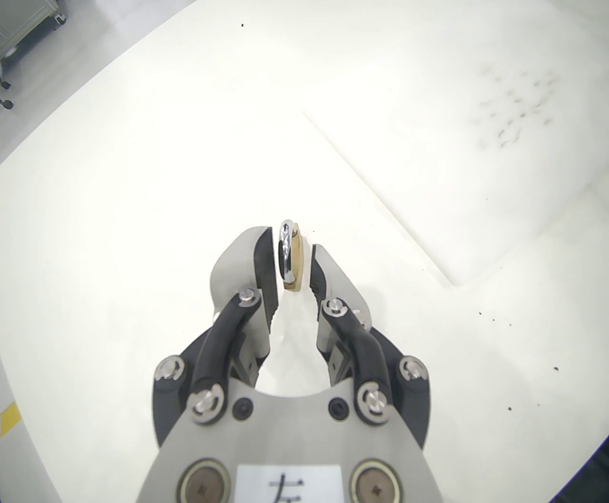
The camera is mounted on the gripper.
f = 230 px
pixel 494,163 camera distance: 174 mm
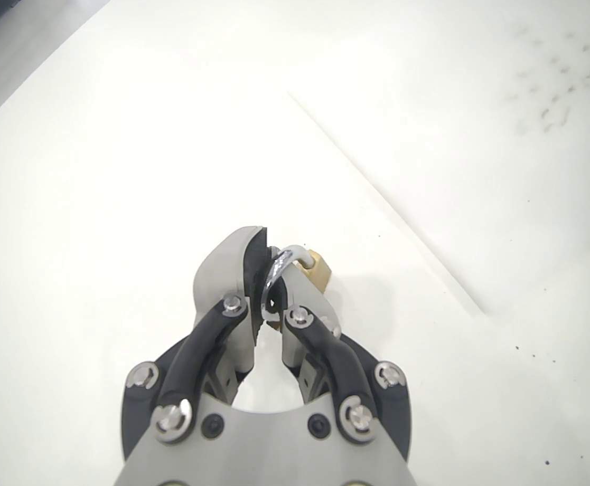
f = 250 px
the sheet at pixel 473,157 camera distance: 165 mm
